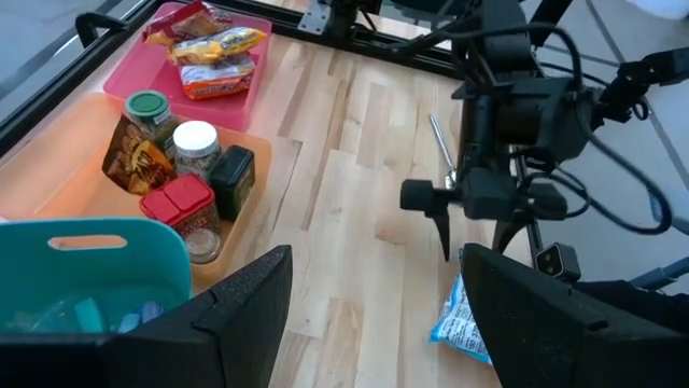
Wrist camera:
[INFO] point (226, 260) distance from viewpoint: 39.1 centimeters
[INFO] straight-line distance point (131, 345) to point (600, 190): 229.9 centimeters
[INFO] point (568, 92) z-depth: 31.1 centimeters
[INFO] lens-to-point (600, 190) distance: 186.7 centimeters
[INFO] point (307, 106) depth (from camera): 60.3 centimeters
